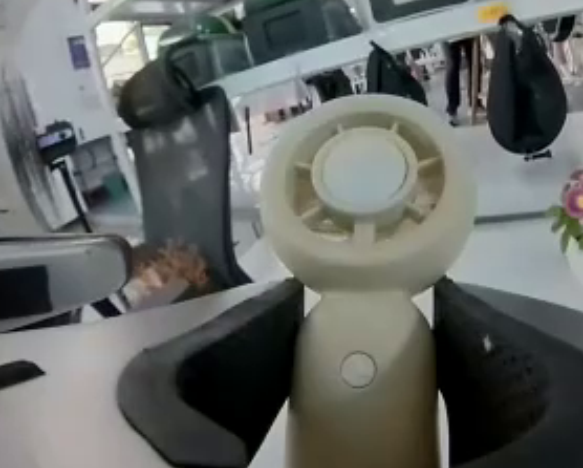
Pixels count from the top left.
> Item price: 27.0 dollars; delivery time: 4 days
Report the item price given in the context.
27.0 dollars
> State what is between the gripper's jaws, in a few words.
a cream hand-held fan
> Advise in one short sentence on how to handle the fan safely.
Grip it gently but firmly by its body and keep the round head clear of knocks.
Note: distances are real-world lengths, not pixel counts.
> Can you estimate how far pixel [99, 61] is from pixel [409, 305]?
1498 millimetres
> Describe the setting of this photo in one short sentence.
It is an indoor workspace with a white table, a dark mesh-backed chair and shelving in the background.
